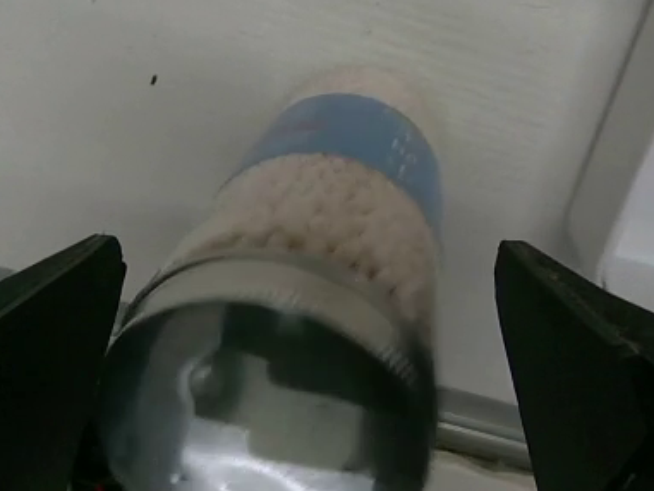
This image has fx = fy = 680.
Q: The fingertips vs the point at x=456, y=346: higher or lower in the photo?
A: Higher.
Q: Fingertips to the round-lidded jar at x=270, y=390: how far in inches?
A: 1.9 inches.
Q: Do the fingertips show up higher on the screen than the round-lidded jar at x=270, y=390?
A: Yes.
